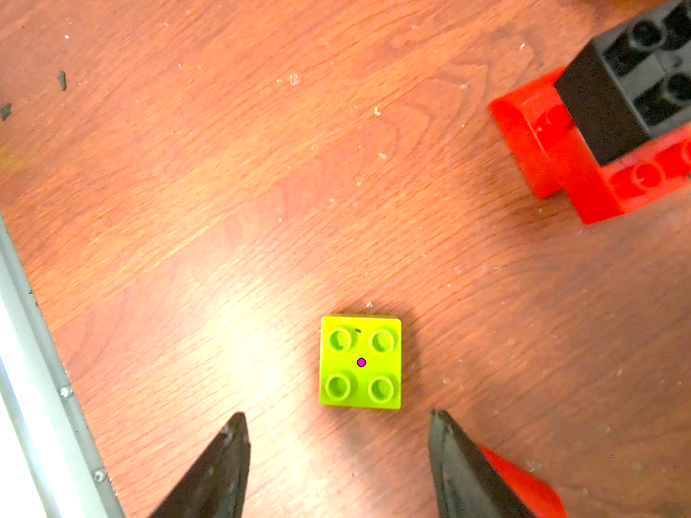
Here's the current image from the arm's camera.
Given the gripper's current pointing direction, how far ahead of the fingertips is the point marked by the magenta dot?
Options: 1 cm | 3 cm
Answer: 3 cm
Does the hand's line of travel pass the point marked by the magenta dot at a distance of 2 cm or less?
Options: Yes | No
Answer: Yes
